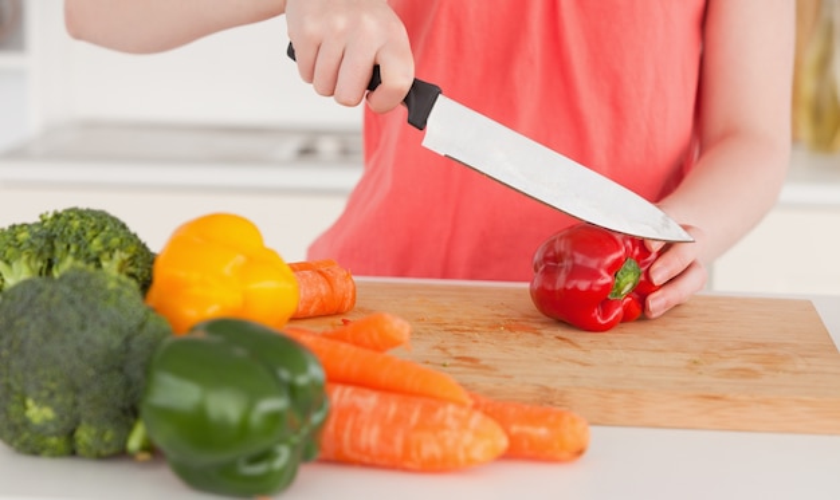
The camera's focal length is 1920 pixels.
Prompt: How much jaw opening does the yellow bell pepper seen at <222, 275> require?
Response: Approximately 9 cm

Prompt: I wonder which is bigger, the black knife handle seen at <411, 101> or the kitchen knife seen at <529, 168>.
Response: The kitchen knife

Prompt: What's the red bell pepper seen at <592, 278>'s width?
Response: Approximately 9 cm

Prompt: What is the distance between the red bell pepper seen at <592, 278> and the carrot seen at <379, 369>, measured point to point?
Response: Approximately 28 cm

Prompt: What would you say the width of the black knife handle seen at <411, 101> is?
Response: Approximately 3 cm

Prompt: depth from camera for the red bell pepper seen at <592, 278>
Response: Approximately 135 cm

